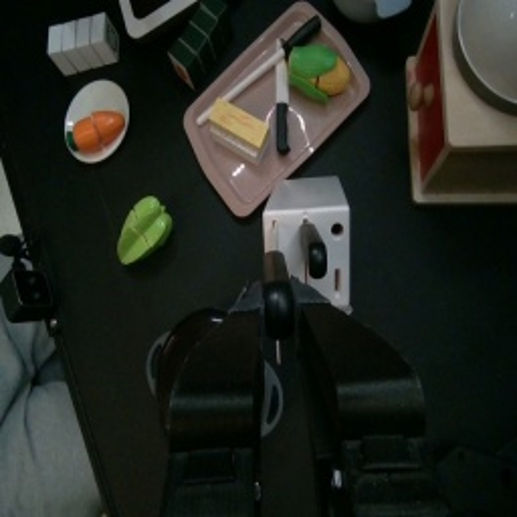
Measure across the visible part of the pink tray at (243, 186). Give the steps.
Real span ≈ 15.2 cm
Edge pixels: (230, 66), (314, 150)
Apparent span = √((314 − 230)² + (150 − 66)²) = 119 px
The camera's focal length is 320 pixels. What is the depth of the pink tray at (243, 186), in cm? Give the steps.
Distance from the camera = focal length × real span ÷ apparent span = 320 × 15.2 ÷ 119 = 40.9 cm
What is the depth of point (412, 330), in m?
0.344
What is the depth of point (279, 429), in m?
0.356
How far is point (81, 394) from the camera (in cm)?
39.7
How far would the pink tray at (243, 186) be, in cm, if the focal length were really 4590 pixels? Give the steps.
Distance from the camera = focal length × real span ÷ apparent span = 4590 × 15.2 ÷ 119 = 586.3 cm
